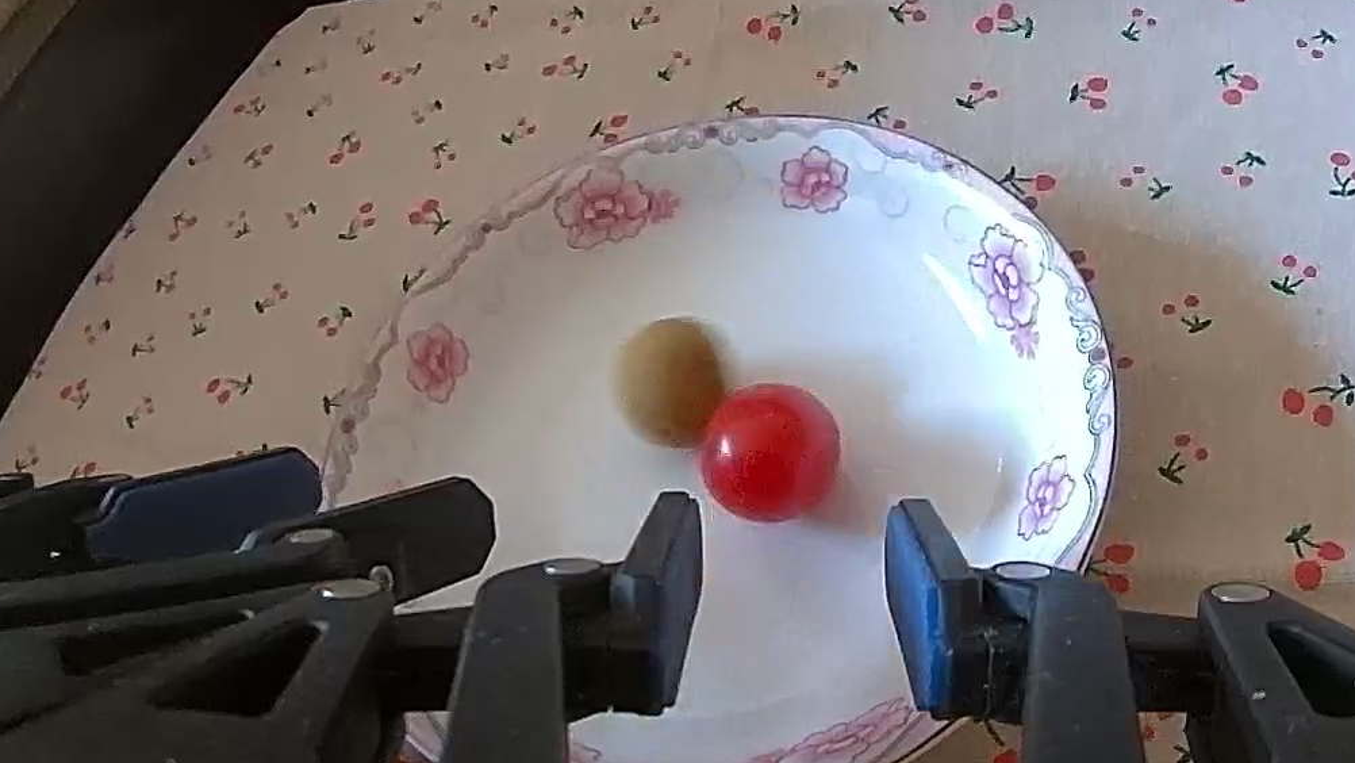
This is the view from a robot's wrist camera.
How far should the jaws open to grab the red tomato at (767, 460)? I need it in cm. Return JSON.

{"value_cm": 3.0}

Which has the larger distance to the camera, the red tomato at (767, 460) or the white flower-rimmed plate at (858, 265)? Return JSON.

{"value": "white flower-rimmed plate"}

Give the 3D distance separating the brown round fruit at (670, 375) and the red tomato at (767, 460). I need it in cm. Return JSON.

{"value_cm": 3.7}

